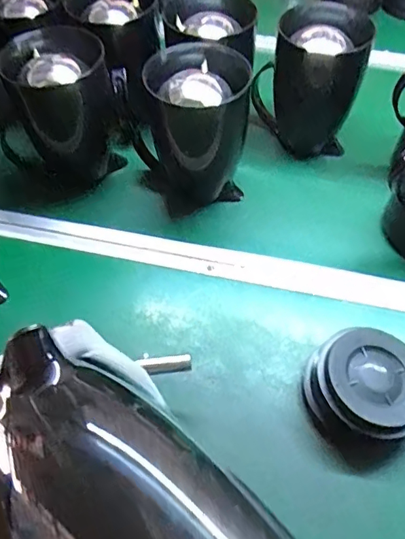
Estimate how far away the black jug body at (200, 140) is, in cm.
69.0
